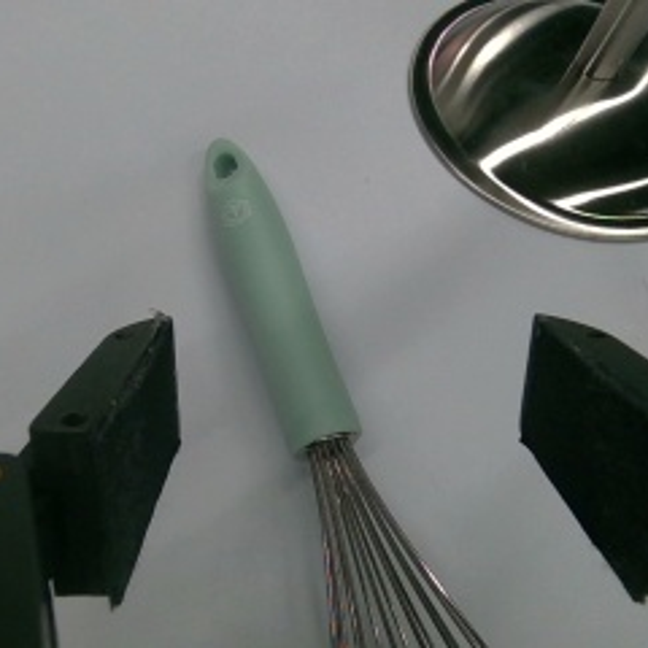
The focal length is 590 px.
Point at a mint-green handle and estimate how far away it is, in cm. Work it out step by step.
Position in the image: (252, 233)
Endpoints: (239, 304), (302, 281)
Apparent span = √((302 - 239)² + (304 - 281)²) = 67 px
True span ≈ 2.2 cm
Distance from the camera = focal length × true span / apparent span = 590 × 2.2 / 67 = 19.4 cm
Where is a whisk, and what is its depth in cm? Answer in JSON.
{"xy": [390, 603], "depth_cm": 16.1}
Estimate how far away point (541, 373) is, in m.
0.097
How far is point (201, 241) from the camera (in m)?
0.220
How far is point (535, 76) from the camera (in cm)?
25.5
